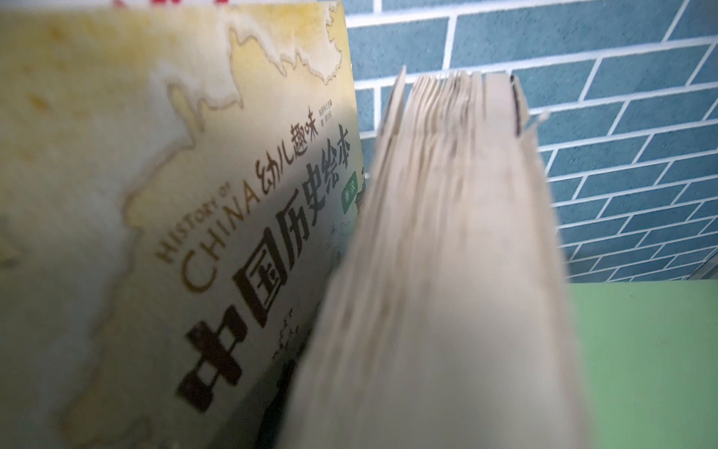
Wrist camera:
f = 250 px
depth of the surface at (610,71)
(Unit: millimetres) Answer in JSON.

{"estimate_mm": 252}

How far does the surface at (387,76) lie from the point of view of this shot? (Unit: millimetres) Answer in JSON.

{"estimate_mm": 225}

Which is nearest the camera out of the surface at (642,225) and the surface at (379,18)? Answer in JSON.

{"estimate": "surface at (379,18)"}

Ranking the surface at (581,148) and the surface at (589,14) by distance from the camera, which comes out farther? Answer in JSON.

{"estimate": "surface at (581,148)"}

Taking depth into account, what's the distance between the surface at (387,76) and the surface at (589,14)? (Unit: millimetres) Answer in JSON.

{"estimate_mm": 180}

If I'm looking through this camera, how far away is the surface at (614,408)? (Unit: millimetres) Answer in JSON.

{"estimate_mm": 190}

